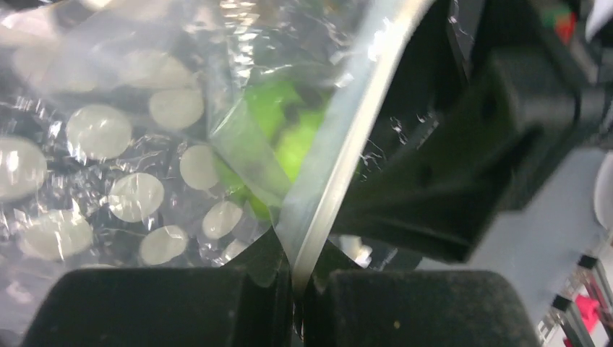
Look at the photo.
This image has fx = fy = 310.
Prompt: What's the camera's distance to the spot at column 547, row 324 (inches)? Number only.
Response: 24.8

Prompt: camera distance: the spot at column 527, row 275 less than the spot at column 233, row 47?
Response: No

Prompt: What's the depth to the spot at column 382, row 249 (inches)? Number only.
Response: 15.7

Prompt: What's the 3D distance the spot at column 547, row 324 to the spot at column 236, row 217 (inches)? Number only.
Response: 28.0

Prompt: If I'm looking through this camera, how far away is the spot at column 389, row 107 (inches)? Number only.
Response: 7.7

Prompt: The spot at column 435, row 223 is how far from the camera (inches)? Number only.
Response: 5.4

